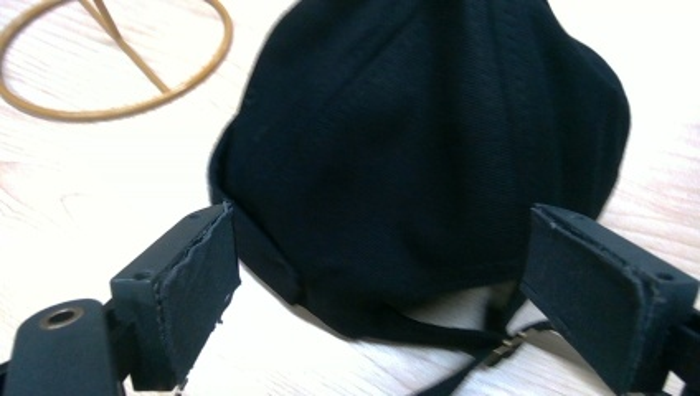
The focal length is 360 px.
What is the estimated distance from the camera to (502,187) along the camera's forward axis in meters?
0.113

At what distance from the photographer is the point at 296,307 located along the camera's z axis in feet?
0.525

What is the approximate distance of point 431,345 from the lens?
152 mm

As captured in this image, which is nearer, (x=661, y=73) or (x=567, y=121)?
(x=567, y=121)

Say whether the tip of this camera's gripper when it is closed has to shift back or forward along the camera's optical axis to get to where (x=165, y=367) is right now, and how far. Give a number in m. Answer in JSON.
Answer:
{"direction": "back", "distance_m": 0.046}

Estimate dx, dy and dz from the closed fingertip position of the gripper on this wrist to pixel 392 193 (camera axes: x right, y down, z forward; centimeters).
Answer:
(0.6, -1.0, 1.2)

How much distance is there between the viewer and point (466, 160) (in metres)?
0.113

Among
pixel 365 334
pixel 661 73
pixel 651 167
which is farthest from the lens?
pixel 661 73

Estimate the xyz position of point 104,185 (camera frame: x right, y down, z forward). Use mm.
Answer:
(-132, -7, 193)

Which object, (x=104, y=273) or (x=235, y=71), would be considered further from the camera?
(x=235, y=71)

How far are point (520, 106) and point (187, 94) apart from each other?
203 millimetres

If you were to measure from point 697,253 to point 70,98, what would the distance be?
368mm

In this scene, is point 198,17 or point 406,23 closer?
point 406,23

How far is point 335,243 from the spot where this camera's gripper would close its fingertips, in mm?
28

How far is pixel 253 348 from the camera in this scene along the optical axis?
0.150 meters

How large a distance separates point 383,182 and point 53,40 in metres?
0.279

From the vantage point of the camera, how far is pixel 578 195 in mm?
125

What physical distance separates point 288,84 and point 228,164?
0.043 m

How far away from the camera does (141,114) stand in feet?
0.724

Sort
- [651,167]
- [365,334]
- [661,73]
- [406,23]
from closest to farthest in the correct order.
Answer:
[406,23], [365,334], [651,167], [661,73]

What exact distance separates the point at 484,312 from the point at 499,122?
0.090 m

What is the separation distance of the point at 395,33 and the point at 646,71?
9.99 inches

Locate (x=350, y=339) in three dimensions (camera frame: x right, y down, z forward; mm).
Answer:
(1, 60, 153)

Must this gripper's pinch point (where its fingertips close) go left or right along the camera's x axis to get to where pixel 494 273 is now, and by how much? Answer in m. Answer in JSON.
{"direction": "right", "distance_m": 0.042}

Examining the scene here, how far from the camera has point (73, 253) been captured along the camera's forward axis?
6.77 inches

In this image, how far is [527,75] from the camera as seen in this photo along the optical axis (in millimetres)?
107

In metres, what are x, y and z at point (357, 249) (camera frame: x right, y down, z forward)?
(0.003, 0.019, 0.133)
